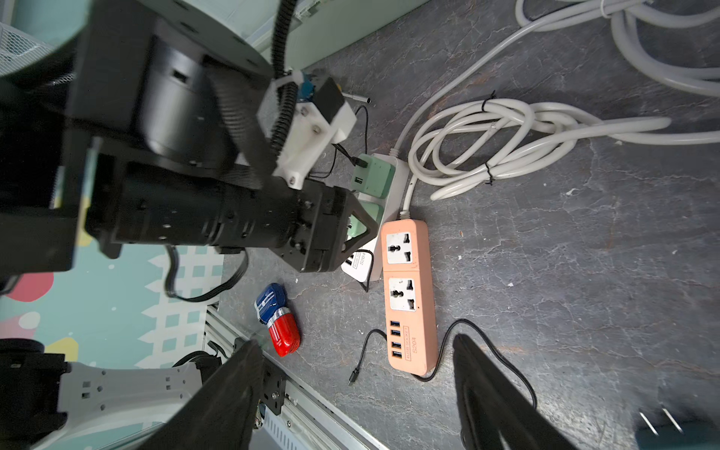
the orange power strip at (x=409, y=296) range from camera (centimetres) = 28.5
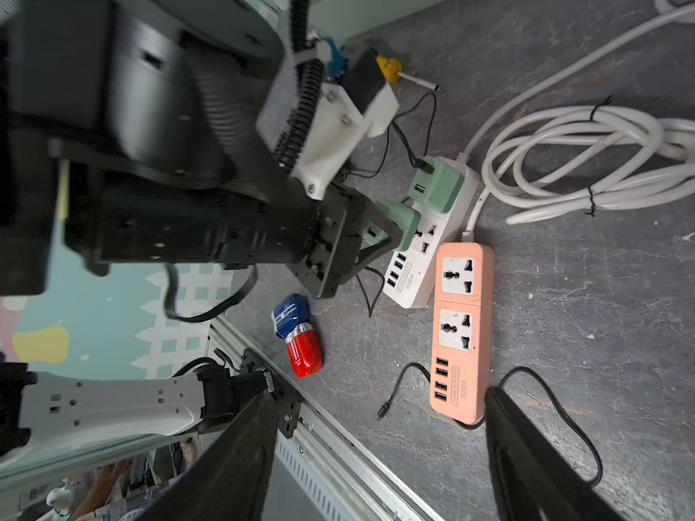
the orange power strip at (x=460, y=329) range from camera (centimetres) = 28.3
